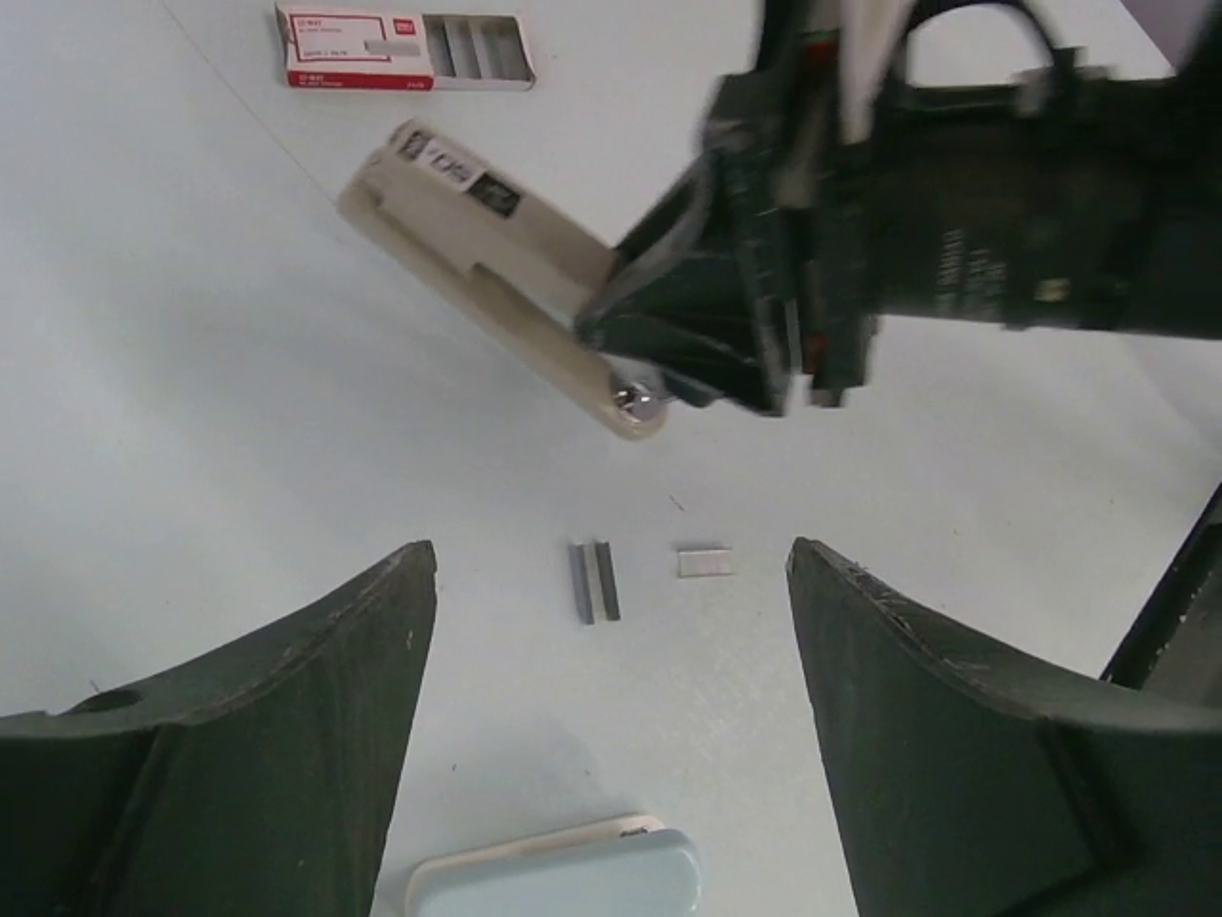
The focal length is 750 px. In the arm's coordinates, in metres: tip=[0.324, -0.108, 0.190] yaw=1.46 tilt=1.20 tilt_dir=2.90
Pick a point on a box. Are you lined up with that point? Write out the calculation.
Box: at (337, 46)
Where the gripper would land if lowered vertically: (474, 629)
Error right in the picture ≈ -0.083 m
Error up in the picture ≈ 0.266 m
Picture right, in the arm's axes = (cos(yaw), sin(yaw)) = (cos(1.46), sin(1.46)) = (0.111, 0.994)
Picture up, in the arm's axes = (-sin(yaw), cos(yaw)) = (-0.994, 0.111)
Move = error right · picture right + error up · picture up = -0.083 · (0.111, 0.994) + 0.266 · (-0.994, 0.111) = (-0.274, -0.053) m
New position = tip + move = (0.324, -0.108) + (-0.274, -0.053) = (0.050, -0.161) m
Length of the move = √((-0.274)² + (-0.053)²) = 0.279 m
Lined up (within 0.02 m)? 0.279 ≥ 0.02, so no
